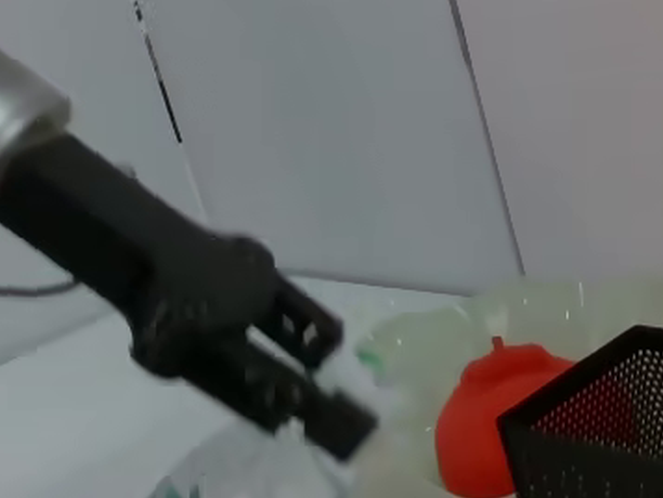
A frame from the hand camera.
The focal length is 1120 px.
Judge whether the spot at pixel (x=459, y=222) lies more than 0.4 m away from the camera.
yes
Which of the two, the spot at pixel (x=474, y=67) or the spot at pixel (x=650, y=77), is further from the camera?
the spot at pixel (x=474, y=67)
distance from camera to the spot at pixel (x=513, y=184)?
0.733 m
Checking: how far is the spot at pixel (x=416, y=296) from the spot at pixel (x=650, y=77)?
0.281 m
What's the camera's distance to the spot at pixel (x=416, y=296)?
0.843 m
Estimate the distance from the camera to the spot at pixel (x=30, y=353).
0.989 m
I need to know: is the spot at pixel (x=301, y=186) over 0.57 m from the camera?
yes
